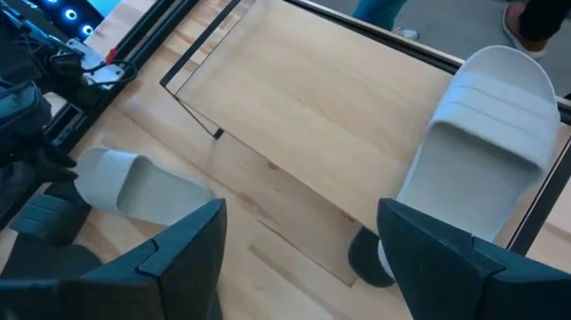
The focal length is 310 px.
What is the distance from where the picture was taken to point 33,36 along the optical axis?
0.48 meters

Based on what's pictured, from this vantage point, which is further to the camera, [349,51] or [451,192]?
[349,51]

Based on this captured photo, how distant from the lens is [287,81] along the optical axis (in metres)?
0.39

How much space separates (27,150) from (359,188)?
41.6cm

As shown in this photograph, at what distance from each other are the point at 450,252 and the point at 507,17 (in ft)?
5.88

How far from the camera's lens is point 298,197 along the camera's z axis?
48.5 centimetres

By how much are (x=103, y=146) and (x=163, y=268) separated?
62.5 centimetres

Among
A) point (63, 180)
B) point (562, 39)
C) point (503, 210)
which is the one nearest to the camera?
point (503, 210)

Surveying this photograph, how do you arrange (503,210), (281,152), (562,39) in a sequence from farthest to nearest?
(562,39)
(281,152)
(503,210)

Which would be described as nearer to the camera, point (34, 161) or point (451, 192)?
point (451, 192)

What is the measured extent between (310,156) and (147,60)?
0.48 metres

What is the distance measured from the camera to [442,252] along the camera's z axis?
0.07 m

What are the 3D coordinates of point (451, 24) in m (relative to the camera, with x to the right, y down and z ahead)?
(0.802, -0.660, 1.502)

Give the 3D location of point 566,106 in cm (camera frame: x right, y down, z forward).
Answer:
(40.1, -7.6, 44.3)

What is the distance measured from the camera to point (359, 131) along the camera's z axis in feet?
1.14

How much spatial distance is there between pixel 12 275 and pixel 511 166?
0.71 m

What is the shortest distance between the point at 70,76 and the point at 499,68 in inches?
24.66

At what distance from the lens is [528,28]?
132.1 centimetres

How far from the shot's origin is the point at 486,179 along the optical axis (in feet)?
0.92

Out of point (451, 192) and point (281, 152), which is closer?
point (451, 192)

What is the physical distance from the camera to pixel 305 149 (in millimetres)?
350

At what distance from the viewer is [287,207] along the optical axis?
1.585 feet

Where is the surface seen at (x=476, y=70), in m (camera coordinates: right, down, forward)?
(0.188, -0.088, 0.305)
